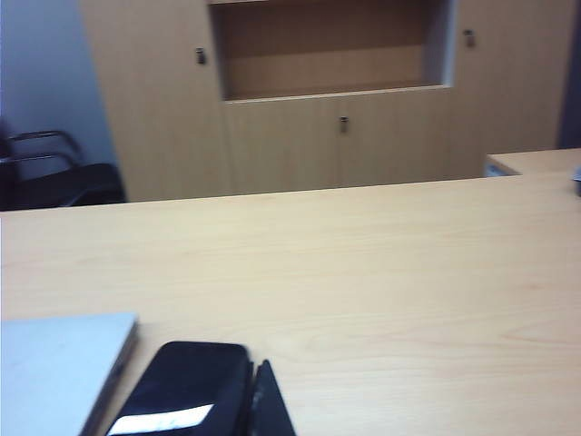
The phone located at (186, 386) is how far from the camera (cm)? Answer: 31.1cm from the camera.
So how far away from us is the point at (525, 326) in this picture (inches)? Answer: 14.6in from the camera.
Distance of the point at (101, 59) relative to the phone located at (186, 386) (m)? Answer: About 1.779m apart.
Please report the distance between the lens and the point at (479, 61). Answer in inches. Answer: I'd say 70.4in.
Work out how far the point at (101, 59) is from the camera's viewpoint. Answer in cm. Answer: About 173.2cm from the camera.
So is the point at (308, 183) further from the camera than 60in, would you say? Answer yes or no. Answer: yes
